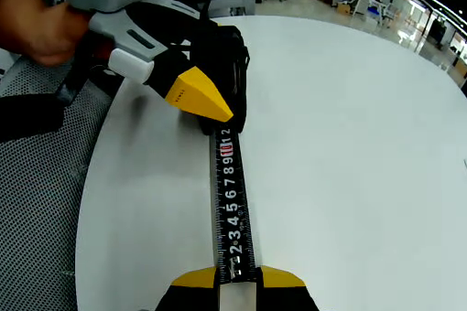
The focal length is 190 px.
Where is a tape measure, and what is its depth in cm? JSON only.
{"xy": [234, 253], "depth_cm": 11.1}
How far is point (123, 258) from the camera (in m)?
0.130
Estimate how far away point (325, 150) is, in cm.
17.1
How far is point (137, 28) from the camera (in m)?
0.105
